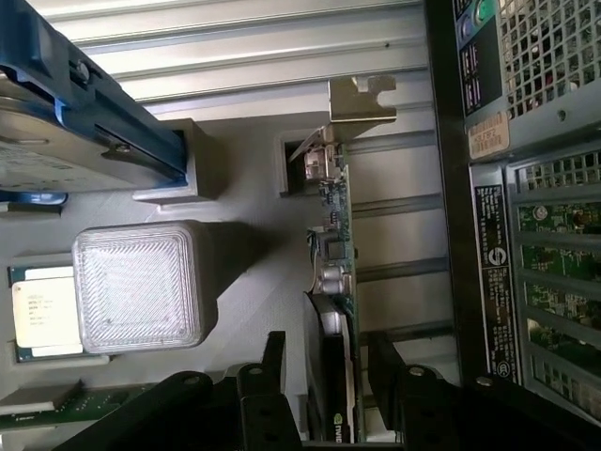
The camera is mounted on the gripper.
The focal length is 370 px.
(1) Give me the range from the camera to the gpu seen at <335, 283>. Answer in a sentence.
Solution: The gpu seen at <335, 283> is at a depth of 6.0 inches.
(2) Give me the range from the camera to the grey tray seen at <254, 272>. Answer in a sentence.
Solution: The grey tray seen at <254, 272> is at a depth of 8.6 inches.
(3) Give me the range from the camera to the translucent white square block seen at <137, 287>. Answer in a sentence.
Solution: The translucent white square block seen at <137, 287> is at a depth of 3.1 inches.
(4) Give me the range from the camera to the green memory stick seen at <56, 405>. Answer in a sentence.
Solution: The green memory stick seen at <56, 405> is at a depth of 7.7 inches.
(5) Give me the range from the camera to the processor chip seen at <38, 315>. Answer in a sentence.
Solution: The processor chip seen at <38, 315> is at a depth of 7.9 inches.
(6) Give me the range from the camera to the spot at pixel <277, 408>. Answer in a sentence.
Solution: The spot at pixel <277, 408> is at a depth of 3.3 inches.
